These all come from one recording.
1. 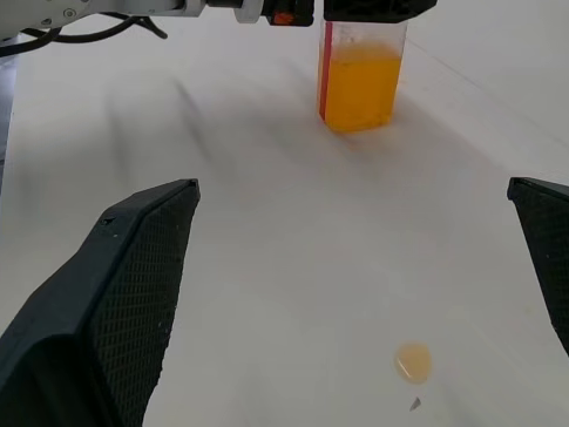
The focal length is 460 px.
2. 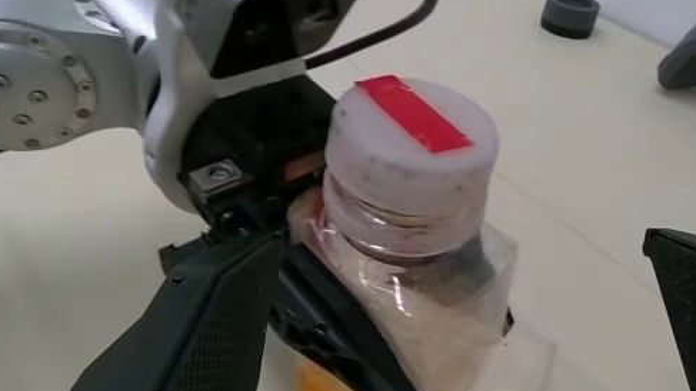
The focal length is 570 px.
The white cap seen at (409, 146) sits 0.114 meters from the camera.
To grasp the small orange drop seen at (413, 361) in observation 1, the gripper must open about 0.015 meters.
